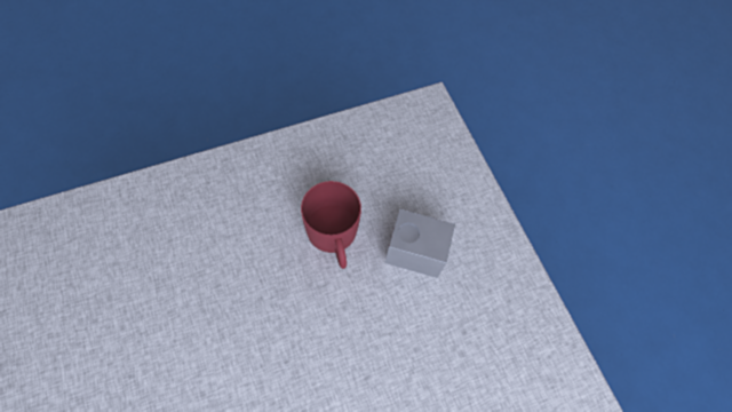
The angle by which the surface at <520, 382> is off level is 0°.
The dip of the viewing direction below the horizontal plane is 65°.
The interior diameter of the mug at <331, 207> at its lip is 7.7 centimeters.
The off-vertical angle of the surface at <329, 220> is 90°.
